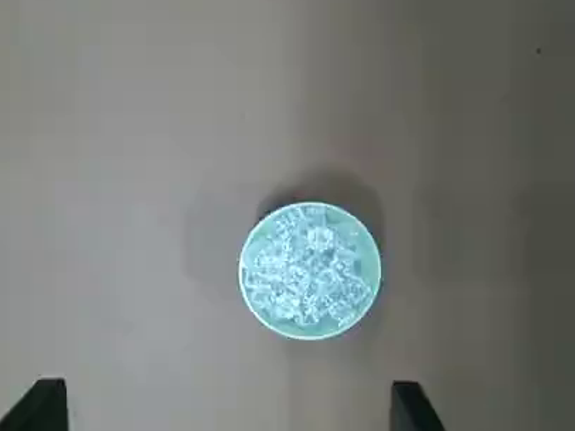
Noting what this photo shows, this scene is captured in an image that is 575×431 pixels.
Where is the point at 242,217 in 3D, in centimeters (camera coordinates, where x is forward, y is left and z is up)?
(56.6, 4.6, -0.2)

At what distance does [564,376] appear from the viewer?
1.995ft

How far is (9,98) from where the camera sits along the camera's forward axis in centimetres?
53.6

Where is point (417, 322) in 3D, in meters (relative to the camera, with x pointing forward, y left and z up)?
(0.592, -0.137, -0.114)

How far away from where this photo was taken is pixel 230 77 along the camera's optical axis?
543mm

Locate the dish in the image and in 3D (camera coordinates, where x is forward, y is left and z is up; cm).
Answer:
[312,268], at (53.5, -2.3, -5.1)

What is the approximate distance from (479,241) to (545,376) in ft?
0.557

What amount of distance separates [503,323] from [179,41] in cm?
44.6

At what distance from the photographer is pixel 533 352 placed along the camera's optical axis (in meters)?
0.603

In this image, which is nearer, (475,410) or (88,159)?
(88,159)

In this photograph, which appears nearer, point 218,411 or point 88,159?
point 88,159

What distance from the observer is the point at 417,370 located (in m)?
0.600

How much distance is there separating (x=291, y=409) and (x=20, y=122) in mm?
413

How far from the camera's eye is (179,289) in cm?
57.5

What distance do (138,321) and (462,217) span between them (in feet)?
1.170

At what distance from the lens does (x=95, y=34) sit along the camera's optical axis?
0.530 m

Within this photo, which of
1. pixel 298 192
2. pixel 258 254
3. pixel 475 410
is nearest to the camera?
pixel 258 254

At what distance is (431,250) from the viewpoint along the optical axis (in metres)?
0.580
